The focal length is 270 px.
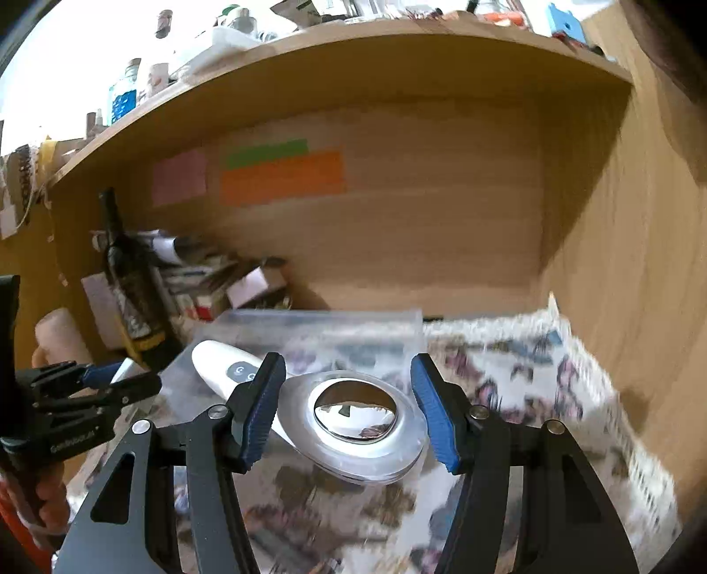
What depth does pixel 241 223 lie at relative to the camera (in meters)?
0.423

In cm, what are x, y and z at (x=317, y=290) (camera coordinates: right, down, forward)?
(-4.9, -0.4, 45.4)

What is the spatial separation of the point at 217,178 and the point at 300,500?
0.459 metres

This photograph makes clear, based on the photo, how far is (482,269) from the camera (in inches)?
15.48

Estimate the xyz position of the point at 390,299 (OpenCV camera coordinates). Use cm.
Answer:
(7.1, 1.1, 44.0)

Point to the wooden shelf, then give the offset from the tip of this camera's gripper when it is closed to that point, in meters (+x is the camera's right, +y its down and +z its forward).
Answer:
(354,62), offset (0.005, -0.228, 0.037)

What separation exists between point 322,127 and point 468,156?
212 mm

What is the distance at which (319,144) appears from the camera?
13.82 inches

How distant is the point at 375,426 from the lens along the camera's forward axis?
0.084 meters

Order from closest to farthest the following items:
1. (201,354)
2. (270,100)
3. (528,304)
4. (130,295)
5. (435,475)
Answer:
1. (201,354)
2. (435,475)
3. (270,100)
4. (130,295)
5. (528,304)

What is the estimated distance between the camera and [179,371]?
24.2 centimetres

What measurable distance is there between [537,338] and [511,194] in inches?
8.38

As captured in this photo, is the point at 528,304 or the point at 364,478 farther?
the point at 528,304

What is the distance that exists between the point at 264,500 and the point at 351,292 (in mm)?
334

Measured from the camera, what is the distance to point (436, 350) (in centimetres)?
33.8

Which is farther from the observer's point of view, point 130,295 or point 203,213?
point 203,213

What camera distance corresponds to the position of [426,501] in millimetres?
165

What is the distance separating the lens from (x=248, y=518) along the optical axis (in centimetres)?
15.8
